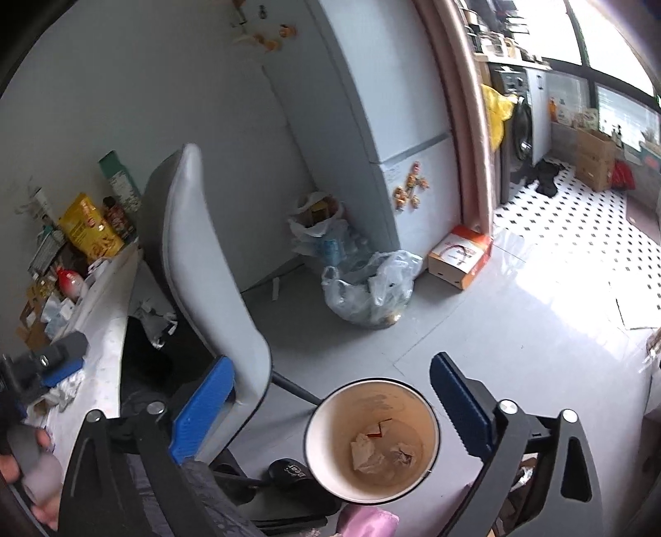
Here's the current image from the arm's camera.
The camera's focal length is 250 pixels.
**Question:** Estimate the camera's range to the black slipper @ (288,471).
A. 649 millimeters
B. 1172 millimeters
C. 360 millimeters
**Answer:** A

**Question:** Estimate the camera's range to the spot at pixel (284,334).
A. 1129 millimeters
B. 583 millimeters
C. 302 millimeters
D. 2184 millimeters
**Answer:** A

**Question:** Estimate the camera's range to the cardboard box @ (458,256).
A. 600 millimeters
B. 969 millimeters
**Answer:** B

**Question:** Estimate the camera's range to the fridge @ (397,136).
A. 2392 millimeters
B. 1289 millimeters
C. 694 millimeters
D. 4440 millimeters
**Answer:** C

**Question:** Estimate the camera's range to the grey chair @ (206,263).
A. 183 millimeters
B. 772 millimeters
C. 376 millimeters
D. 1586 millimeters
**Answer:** C

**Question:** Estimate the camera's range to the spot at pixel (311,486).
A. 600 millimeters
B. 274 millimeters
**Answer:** A

